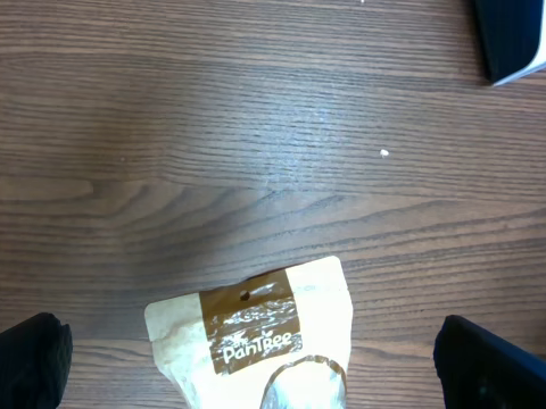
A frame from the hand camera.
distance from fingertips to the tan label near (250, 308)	0.184 m.
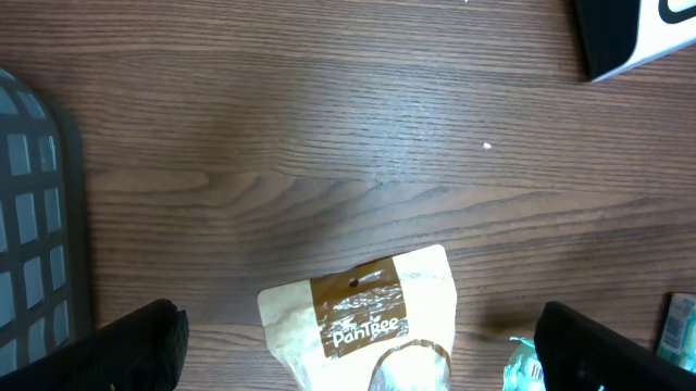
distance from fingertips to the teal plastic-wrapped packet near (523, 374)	0.257 m.
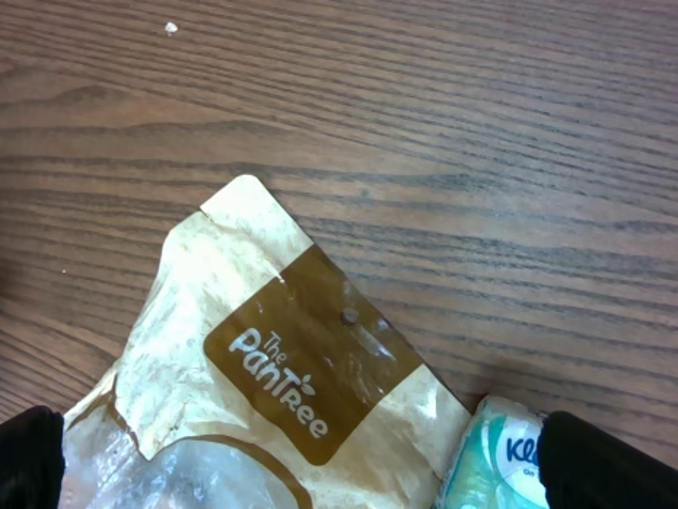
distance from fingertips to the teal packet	0.113 m.
